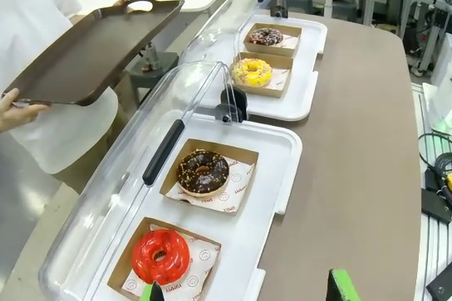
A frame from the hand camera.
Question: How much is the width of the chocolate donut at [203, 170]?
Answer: 9.1cm

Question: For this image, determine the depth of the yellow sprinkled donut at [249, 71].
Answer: 66.8cm

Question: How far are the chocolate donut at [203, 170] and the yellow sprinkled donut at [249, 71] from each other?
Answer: 30.2cm

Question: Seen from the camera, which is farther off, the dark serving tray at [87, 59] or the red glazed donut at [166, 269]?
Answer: The dark serving tray

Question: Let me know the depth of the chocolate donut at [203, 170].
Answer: 52.9cm

